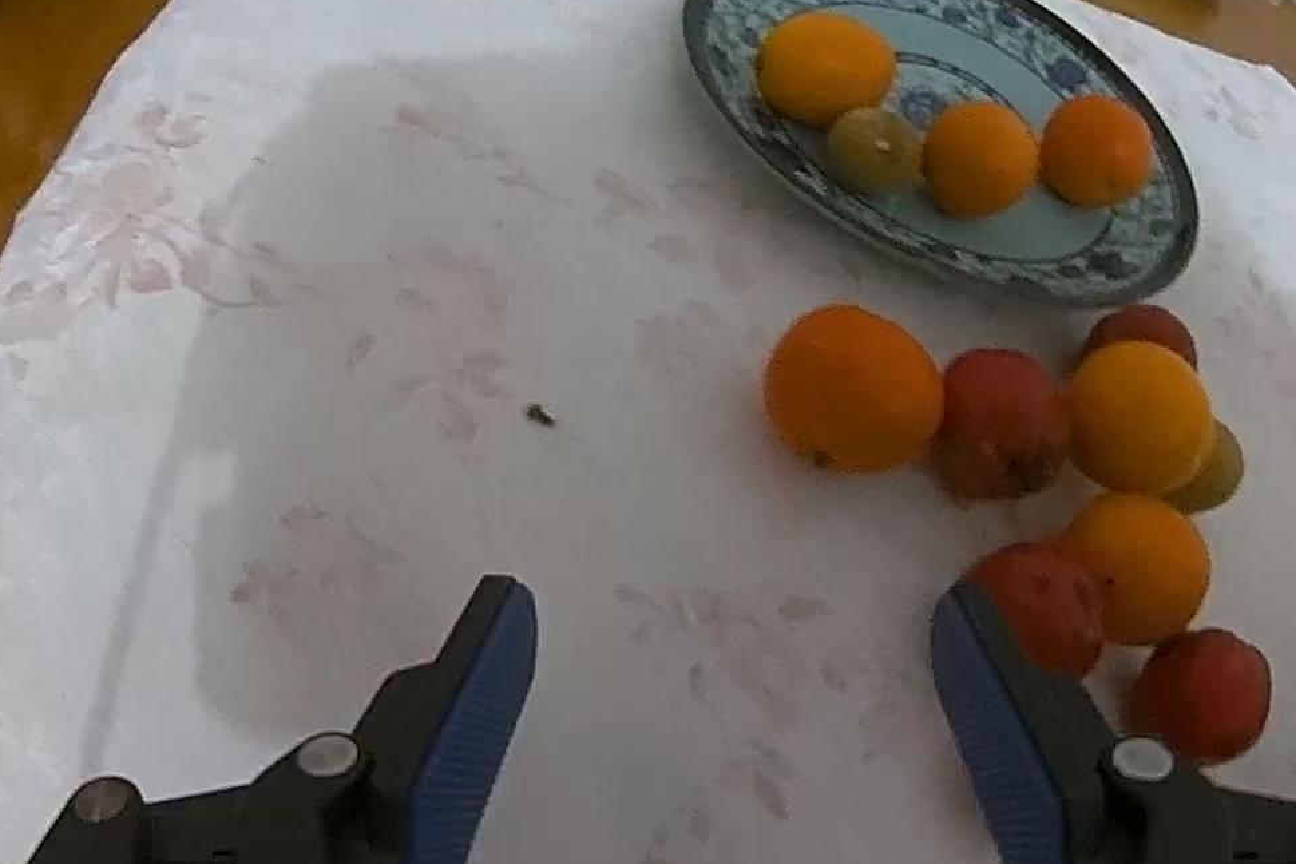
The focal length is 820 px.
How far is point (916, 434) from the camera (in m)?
0.154
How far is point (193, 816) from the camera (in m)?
0.065
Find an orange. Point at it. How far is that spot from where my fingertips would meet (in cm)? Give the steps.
Where the fingertips would meet: at (728, 597), depth ≈ 13.1 cm
Orange: at (847, 384), depth ≈ 14.9 cm
Ahead = object depth − fingertip depth = 14.9 − 13.1 = 1.8 cm
Right of the fingertips ≈ 2.2 cm
Down from the fingertips ≈ -3.5 cm
Distance = √(ahead² + right² + down²) = √(1.8² + 2.2² + (-3.5)²) = 4.5 cm
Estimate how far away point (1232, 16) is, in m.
0.430
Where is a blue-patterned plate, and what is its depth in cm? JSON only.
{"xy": [959, 35], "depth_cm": 27.8}
